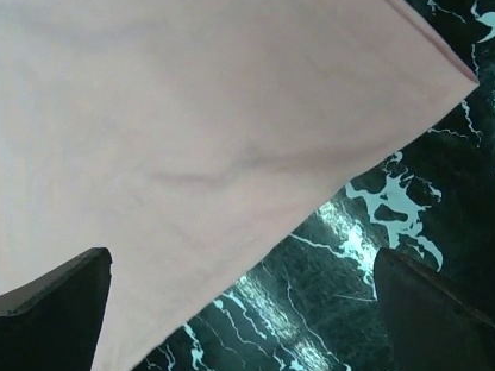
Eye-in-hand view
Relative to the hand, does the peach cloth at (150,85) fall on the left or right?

left

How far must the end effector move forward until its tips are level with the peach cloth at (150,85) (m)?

0.153 meters

